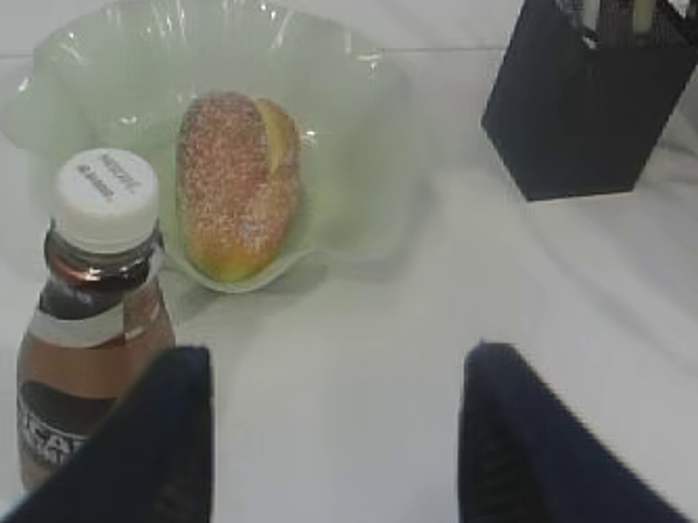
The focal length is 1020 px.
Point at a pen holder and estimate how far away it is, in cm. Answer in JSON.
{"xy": [579, 103], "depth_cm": 54.5}
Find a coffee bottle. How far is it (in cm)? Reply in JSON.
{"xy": [101, 327], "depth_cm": 33.4}
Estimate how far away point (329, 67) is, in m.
0.594
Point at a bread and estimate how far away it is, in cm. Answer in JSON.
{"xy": [237, 187], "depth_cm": 48.2}
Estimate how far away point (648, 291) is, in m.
0.551
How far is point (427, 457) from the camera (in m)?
0.452
